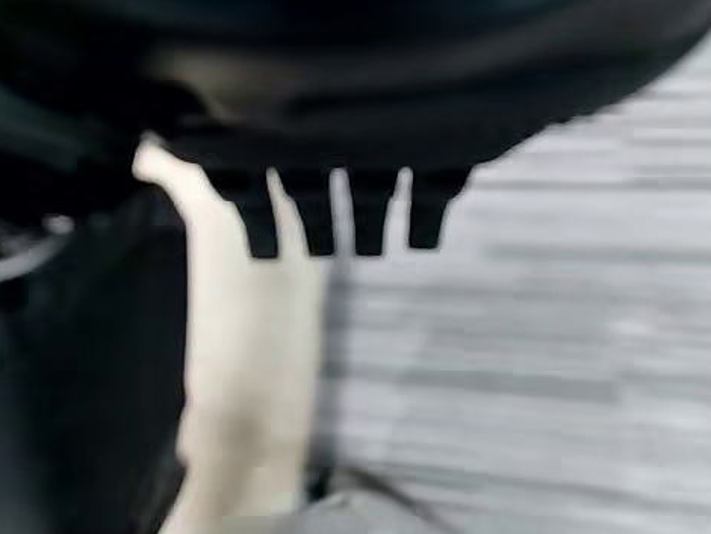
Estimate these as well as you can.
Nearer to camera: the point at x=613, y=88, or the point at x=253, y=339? the point at x=613, y=88
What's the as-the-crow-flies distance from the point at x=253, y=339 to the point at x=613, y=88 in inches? 14.6 inches
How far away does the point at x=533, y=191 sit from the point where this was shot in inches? 28.9 inches
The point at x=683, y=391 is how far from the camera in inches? 22.2 inches
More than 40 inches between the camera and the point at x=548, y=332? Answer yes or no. no
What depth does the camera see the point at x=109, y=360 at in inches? 3.0 inches
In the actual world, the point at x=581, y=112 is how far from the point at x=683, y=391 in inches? 25.6 inches
